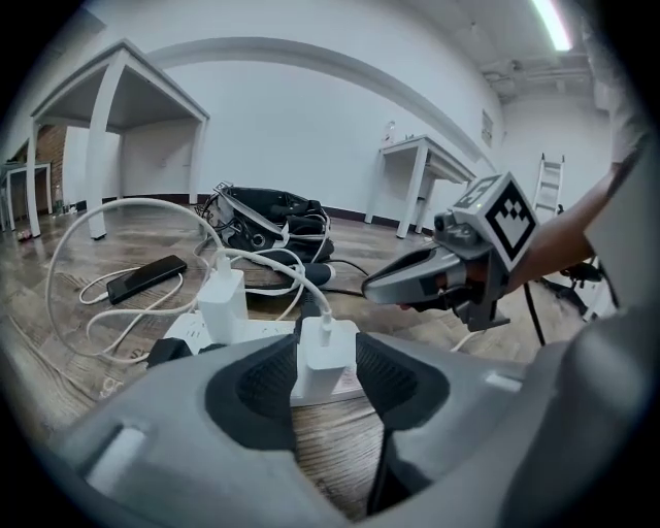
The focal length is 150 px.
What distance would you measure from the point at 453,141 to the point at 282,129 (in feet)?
7.126

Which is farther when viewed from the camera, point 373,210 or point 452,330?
point 373,210

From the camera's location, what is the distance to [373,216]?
159.9cm

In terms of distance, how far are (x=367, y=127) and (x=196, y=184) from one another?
161.9 cm

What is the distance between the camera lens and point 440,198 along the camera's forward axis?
175.7cm

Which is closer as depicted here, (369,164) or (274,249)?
(274,249)

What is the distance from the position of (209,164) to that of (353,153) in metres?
1.268

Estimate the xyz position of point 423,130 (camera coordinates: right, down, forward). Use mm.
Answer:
(1075, -1500, 1316)

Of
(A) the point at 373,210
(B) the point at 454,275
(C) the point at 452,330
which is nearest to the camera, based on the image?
(B) the point at 454,275

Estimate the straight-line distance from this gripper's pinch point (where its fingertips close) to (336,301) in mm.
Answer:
180

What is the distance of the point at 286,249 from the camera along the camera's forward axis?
335mm

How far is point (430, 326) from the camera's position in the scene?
25.1 cm

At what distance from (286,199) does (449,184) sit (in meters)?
2.232

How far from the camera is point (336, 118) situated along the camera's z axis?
1.096 meters

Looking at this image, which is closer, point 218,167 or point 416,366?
point 416,366

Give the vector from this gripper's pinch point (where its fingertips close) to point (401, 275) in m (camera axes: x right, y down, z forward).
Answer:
(0.067, -0.038, 0.044)

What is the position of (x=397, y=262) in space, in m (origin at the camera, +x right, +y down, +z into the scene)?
(0.087, 0.002, 0.190)

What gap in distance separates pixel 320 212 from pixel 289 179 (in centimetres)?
95.6

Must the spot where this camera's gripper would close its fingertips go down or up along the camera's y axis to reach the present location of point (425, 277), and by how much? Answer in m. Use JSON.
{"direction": "up", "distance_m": 0.037}

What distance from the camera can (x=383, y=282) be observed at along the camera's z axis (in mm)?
165

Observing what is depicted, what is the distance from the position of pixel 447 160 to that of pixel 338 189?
966 mm

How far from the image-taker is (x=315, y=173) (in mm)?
1276

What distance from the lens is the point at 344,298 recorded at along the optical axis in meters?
0.300

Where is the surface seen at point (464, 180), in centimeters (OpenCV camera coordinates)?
(128.7, -76.4, 111.6)

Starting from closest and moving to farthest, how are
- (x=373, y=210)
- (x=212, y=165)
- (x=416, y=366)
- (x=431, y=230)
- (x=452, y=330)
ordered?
(x=416, y=366) → (x=452, y=330) → (x=212, y=165) → (x=373, y=210) → (x=431, y=230)

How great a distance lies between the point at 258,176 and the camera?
3.813 ft

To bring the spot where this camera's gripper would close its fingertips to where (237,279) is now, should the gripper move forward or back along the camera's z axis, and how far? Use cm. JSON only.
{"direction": "forward", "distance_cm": 2.5}
